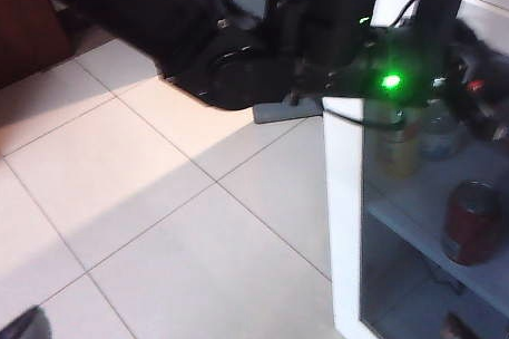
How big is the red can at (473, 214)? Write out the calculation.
Actual span: about 11.7 cm
Edge pixels: (466, 264), (479, 181)
Span in the image = sqrt((479 - 466)^2 + (264 - 181)^2) = 84 px
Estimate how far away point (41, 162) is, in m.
1.599
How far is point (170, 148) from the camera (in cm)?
162.2
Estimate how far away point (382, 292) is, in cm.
107.3
